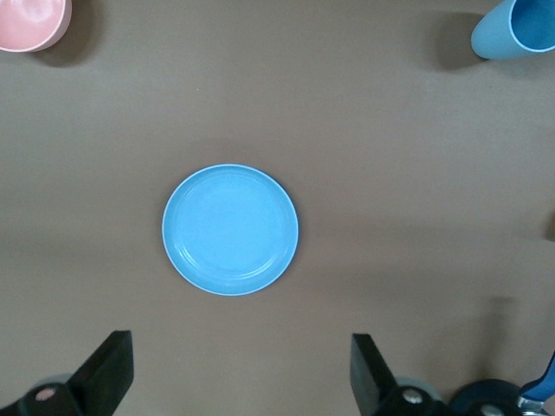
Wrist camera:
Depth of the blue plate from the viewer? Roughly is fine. 558 millimeters
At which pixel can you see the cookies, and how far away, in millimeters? No cookies visible
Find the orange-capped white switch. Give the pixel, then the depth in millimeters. Not in view
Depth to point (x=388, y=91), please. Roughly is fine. 530 millimeters
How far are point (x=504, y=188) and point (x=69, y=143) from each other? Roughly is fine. 648 millimeters
